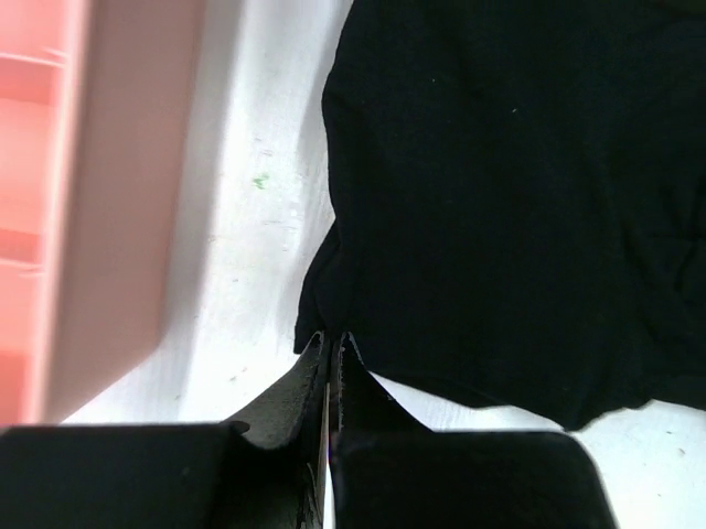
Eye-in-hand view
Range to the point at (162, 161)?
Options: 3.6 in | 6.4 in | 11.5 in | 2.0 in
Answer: 6.4 in
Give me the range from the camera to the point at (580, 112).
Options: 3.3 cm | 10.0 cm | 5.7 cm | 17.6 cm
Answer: 17.6 cm
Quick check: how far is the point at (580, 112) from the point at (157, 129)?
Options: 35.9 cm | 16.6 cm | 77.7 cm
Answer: 16.6 cm
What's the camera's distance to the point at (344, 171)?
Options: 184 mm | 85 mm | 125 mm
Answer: 184 mm
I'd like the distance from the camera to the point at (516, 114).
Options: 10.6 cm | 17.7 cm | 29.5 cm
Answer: 17.7 cm
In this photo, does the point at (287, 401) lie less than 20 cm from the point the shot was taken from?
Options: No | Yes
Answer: Yes
